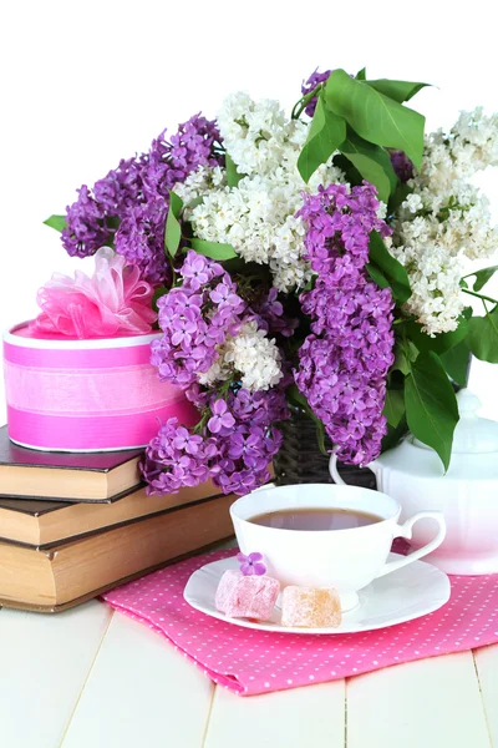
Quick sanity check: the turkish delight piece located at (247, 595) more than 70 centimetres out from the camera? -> Yes
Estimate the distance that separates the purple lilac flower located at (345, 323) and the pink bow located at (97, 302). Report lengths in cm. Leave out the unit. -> 17.4
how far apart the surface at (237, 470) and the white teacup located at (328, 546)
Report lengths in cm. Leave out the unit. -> 11.5
